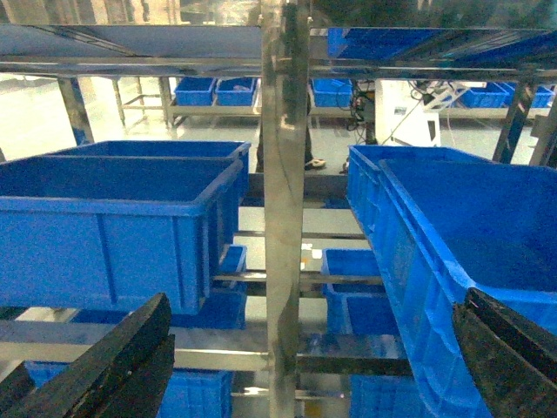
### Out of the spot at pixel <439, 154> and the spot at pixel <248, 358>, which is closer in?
the spot at pixel <248, 358>

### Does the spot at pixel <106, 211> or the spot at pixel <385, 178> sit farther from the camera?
the spot at pixel <385, 178>

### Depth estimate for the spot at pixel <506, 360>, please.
~8.2 cm

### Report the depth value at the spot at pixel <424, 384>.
~37.5 cm

